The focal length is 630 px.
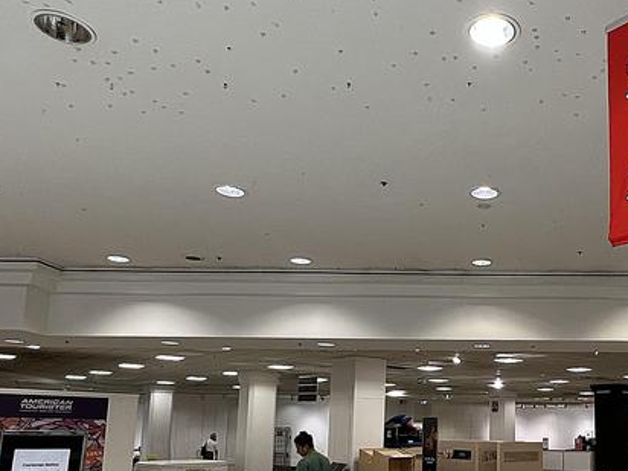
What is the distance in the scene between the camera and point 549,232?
6.02m

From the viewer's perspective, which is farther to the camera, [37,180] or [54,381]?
[54,381]

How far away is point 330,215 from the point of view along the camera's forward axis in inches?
242

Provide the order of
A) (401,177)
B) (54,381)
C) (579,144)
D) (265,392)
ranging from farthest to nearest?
(54,381)
(265,392)
(401,177)
(579,144)

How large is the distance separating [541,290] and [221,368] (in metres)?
9.04

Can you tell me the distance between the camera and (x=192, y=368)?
15.5 metres

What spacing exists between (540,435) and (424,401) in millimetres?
7088

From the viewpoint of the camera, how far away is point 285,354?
466 inches

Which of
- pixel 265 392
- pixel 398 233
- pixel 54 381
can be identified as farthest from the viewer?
pixel 54 381

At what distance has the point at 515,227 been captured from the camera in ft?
19.6

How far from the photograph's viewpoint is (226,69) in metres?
3.89

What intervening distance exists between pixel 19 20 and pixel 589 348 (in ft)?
22.7

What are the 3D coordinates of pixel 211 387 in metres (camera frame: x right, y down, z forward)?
(-3.17, 5.24, 22.21)

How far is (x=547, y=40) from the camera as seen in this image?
10.5 ft

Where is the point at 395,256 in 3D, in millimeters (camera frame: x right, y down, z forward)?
(999, 265, 7350)

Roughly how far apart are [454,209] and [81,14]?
10.5 feet

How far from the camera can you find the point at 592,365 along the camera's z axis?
12.0 metres

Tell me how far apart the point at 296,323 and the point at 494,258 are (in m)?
2.74

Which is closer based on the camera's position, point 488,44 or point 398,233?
point 488,44

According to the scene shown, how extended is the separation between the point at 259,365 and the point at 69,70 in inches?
421

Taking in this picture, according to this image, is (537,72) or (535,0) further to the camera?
(537,72)

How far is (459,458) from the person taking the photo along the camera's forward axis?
44.9 feet

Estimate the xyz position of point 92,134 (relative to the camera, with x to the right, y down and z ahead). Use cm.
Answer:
(-137, -61, 495)
